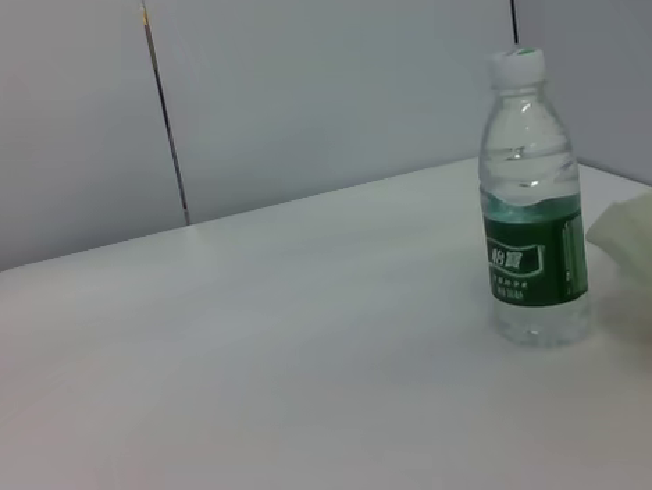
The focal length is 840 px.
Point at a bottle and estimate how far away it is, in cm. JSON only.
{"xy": [530, 190], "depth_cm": 47.8}
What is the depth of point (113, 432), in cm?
48.6
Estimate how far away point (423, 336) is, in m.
0.547
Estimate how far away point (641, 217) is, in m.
0.566
